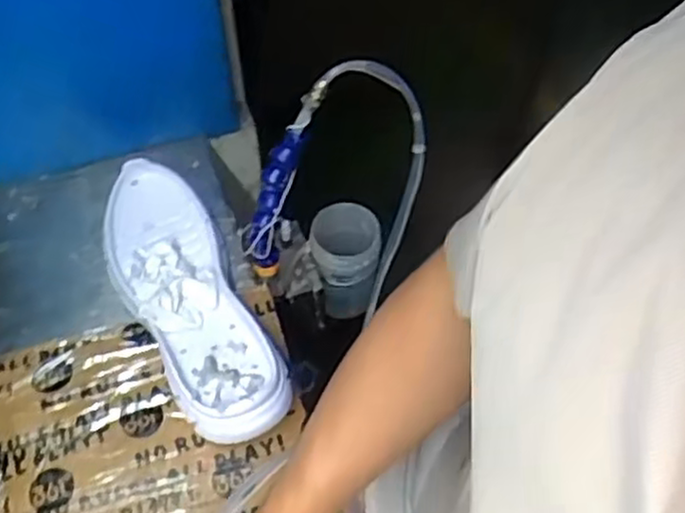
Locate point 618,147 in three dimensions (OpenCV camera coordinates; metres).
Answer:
(0.096, -0.038, 0.261)

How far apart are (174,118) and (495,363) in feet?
2.003

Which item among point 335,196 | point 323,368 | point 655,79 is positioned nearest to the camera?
point 655,79

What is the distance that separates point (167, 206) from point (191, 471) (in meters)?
0.255

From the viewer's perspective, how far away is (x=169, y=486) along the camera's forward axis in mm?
582

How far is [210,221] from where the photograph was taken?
0.704 m

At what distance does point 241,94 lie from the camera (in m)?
0.821

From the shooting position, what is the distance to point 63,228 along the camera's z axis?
72.8 cm

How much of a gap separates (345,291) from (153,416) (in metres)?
0.260

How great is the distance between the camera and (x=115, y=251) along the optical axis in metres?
0.677

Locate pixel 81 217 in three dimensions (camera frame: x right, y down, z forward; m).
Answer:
(-0.257, -0.039, 0.736)

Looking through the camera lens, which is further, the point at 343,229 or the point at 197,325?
the point at 343,229

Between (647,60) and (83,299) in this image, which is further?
(83,299)

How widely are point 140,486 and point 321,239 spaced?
340 mm

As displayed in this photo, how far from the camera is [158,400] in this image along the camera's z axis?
2.039ft

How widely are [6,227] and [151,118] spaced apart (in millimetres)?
192

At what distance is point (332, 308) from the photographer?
0.826 metres

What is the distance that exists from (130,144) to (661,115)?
0.681 meters

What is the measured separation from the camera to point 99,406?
2.030 ft

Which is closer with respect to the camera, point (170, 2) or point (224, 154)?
point (170, 2)

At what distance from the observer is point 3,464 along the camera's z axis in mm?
592

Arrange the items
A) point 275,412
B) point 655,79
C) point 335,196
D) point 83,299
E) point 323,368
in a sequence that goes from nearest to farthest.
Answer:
point 655,79 < point 275,412 < point 83,299 < point 335,196 < point 323,368

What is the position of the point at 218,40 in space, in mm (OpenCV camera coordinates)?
(-127, -221, 764)
